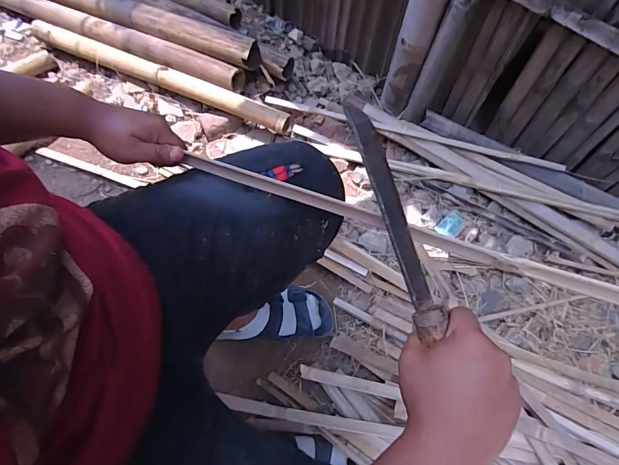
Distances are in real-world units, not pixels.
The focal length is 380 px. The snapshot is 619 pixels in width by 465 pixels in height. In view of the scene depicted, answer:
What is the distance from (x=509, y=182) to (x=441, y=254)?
9.38 inches

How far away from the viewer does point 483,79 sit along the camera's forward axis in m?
0.848

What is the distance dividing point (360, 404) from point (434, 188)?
0.507 m

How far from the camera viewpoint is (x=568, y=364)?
776 millimetres

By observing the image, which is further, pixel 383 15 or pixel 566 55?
pixel 383 15

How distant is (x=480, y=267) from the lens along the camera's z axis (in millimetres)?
860

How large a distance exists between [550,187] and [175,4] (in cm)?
105.4

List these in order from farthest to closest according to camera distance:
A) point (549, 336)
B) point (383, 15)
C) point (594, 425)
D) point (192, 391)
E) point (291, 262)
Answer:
point (383, 15) > point (549, 336) > point (594, 425) > point (291, 262) > point (192, 391)

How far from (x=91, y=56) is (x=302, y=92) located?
1.859 feet

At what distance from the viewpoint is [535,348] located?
2.567 ft

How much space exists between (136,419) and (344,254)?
0.541 m

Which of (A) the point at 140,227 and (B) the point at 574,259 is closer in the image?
(A) the point at 140,227

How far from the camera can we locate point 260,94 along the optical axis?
1005 millimetres

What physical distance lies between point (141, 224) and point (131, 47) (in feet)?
2.463

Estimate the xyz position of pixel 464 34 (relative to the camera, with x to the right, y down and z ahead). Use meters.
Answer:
(0.320, -0.407, 0.794)

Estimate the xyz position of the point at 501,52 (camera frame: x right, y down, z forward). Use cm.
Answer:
(39.7, -37.1, 79.5)

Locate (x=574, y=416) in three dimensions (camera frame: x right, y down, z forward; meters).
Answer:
(0.476, 0.332, 0.693)

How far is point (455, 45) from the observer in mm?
804

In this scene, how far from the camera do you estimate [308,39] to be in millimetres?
1051

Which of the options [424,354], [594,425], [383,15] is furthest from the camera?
[383,15]

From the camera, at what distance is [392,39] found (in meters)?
0.910

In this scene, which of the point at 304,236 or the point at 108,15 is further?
the point at 108,15

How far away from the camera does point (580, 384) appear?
0.750 meters
